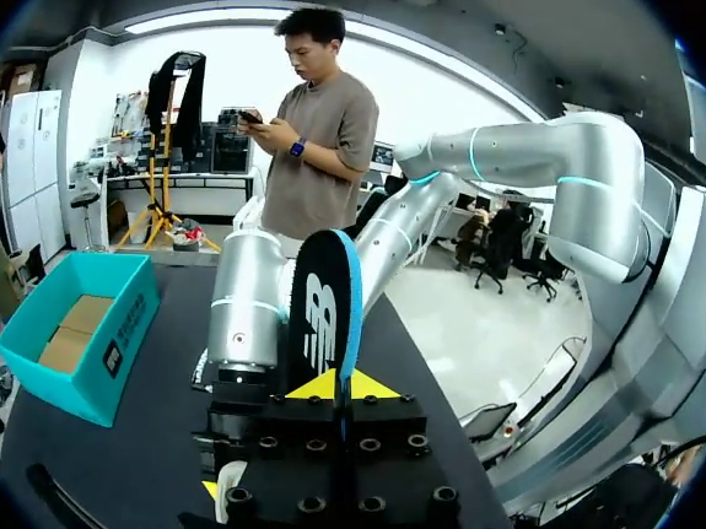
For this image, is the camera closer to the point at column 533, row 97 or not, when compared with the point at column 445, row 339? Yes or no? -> No
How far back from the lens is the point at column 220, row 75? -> ~6.4 ft
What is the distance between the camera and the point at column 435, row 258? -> ~11.2 ft
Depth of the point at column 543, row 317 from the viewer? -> ~8.8 ft
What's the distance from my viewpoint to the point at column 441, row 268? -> ~10.5 ft
